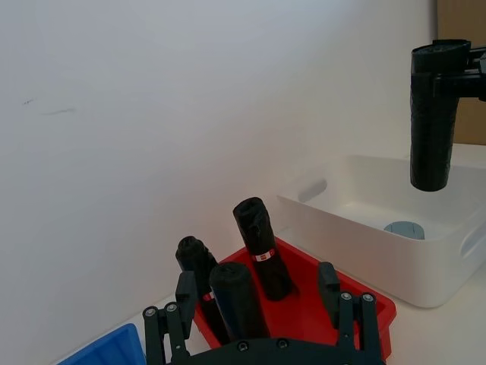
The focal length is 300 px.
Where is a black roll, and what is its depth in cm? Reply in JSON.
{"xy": [250, 213], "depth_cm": 39.3}
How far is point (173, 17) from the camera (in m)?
0.461
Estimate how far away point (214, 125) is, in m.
0.524
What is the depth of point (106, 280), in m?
0.477
